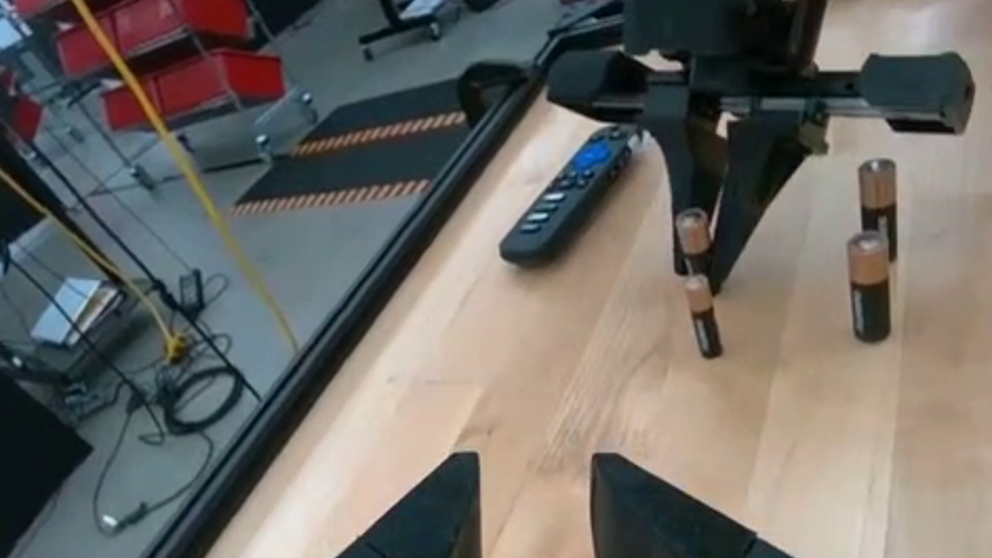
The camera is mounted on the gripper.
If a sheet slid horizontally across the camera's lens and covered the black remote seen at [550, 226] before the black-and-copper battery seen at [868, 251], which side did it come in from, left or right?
left
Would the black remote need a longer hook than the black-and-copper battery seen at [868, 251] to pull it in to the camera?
yes
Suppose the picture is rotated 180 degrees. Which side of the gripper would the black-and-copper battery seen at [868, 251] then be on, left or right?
left
